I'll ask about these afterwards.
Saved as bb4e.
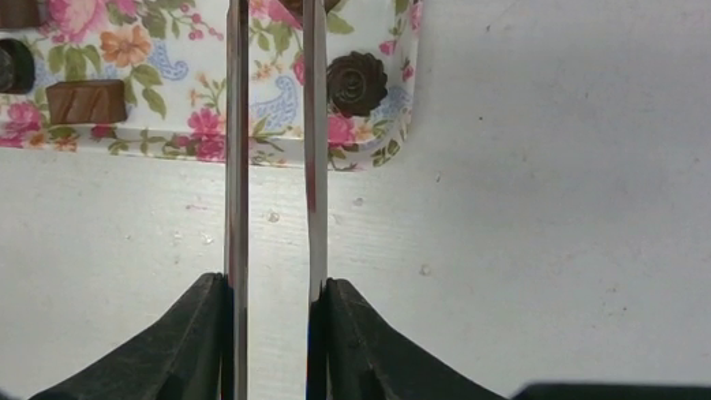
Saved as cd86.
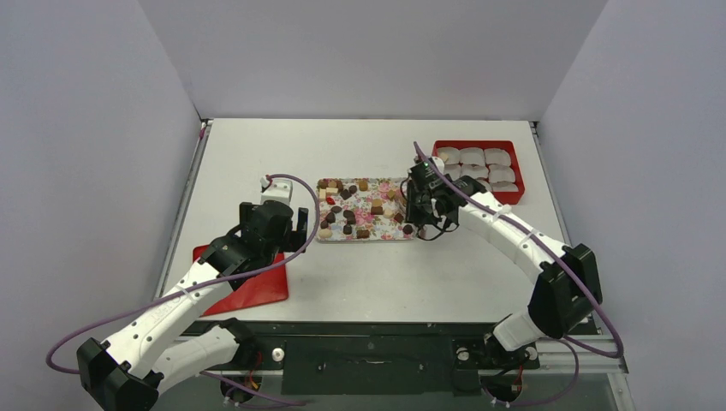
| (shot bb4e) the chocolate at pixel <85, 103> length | 4 centimetres |
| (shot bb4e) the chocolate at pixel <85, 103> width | 2 centimetres |
